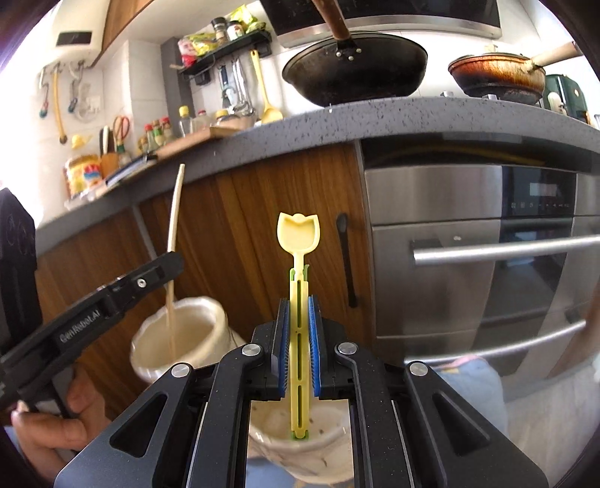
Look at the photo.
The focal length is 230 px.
1. What is the distance between the camera and pixel column 402, row 183? Tell me briefly.
Around 26.4 cm.
2. Depth check: which is nearer the camera, pixel column 313, row 301 or pixel column 389, row 242? Answer in a sentence.
Pixel column 313, row 301 is closest.
3. please estimate depth for pixel column 332, row 266
Tell me briefly.
Somewhere near 34.6 cm.
4. Which is more close to camera, pixel column 287, row 100 or pixel column 294, row 155? Answer in a sentence.
It looks like pixel column 294, row 155 is nearer.
5. Camera-to-pixel column 377, row 347 range? Answer in a sentence.
It's about 39.3 cm away.
